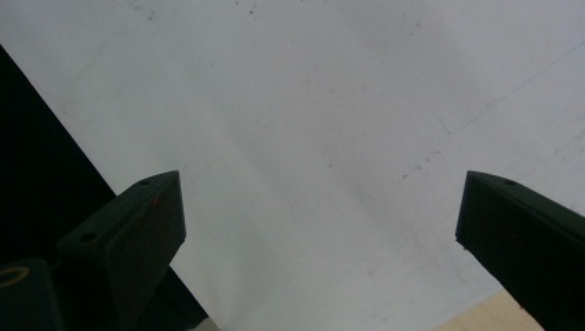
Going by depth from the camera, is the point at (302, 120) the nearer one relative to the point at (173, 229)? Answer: No.
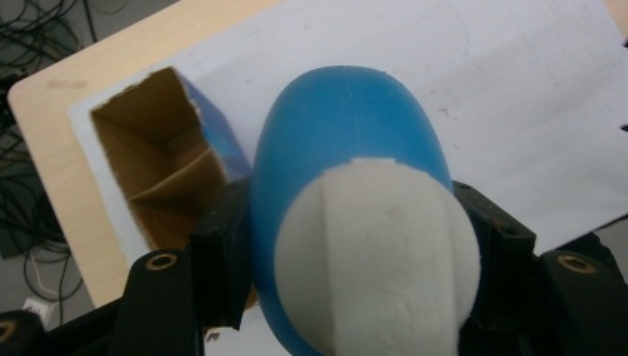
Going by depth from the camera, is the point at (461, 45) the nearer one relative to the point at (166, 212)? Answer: No.
